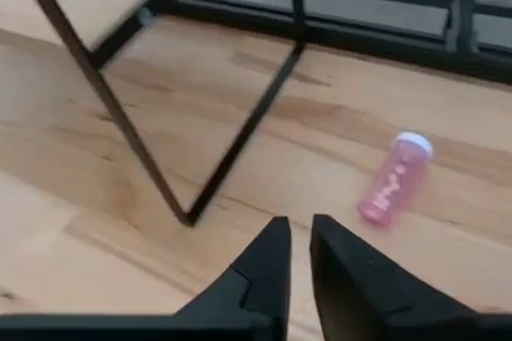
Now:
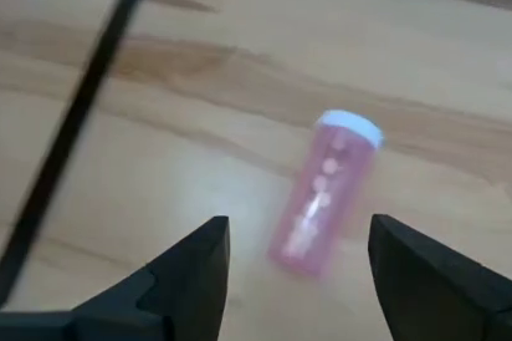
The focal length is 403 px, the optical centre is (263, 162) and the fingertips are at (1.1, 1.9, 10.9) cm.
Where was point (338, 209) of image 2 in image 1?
[404, 194]
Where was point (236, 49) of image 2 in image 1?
[344, 106]
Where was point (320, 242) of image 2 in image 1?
[391, 210]
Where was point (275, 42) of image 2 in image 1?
[369, 104]
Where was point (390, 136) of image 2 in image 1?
[441, 157]
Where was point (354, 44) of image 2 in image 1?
[419, 106]
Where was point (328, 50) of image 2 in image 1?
[402, 108]
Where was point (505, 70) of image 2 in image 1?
out of view
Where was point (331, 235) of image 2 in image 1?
[399, 207]
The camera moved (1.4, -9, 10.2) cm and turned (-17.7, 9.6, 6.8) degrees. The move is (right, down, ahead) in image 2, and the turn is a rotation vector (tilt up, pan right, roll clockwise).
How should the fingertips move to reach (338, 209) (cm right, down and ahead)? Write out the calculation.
Same point in image 1: (404, 194)
Lens distortion: small
Corrected for the turn = (404, 194) rotated by (17.7, -9.6, -6.8) degrees = (330, 56)
Parallax in y = 56 - 209 = -153 px
Pixels from centre = 56 - 162 = -106 px
Depth = (focal length * move down - pixels from centre * move ahead) / parallax = (403 * (-9) - (-106) * 10.2) / (-153) = (-3627 - (-1081.2)) / (-153) = -2545.8 / (-153) = 16.6 cm
Right of the camera = (x - centre x) * depth / focal length = (338 - 263) * 16.6 / 403 = 3.1 cm
Down from the camera = (y - centre y) * depth / focal length = (209 - 162) * 16.6 / 403 = 1.9 cm
From the fingertips = (right, down, depth) - fingertips = (3.1, 1.9, 16.6) - (1.1, 1.9, 10.9) = (2.0, 0.0, 5.7) cm
Between the fingers? no
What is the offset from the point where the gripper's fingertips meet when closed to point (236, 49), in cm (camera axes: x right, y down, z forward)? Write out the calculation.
Same point in image 1: (344, 106)
Lens distortion: small
Corrected for the turn = (344, 106) rotated by (17.7, -9.6, -6.8) degrees = (264, -35)
Parallax in y = -35 - 49 = -84 px
Pixels from centre = -35 - 162 = -197 px
Depth = (focal length * move down - pixels from centre * move ahead) / parallax = (403 * (-9) - (-197) * 10.2) / (-84) = (-3627 - (-2009.4)) / (-84) = -1617.6 / (-84) = 19.3 cm
Right of the camera = (x - centre x) * depth / focal length = (236 - 263) * 19.3 / 403 = -1.3 cm
Down from the camera = (y - centre y) * depth / focal length = (49 - 162) * 19.3 / 403 = -5.4 cm
From the fingertips = (right, down, depth) - fingertips = (-1.3, -5.4, 19.3) - (1.1, 1.9, 10.9) = (-2.4, -7.3, 8.4) cm
Between the fingers? no
